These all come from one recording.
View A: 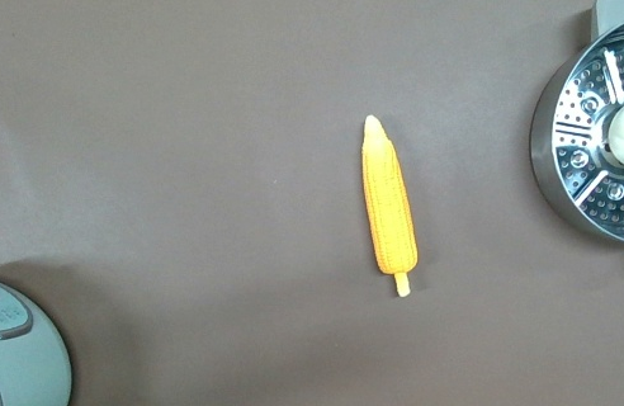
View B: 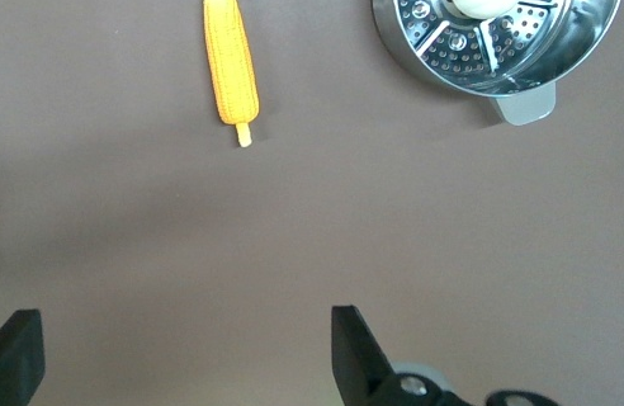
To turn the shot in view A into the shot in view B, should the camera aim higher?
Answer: no
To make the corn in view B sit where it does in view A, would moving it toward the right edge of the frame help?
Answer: yes
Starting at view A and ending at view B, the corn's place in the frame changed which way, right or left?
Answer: left
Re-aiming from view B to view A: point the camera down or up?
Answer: up
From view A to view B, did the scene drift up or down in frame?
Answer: up
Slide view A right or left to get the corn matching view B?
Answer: left
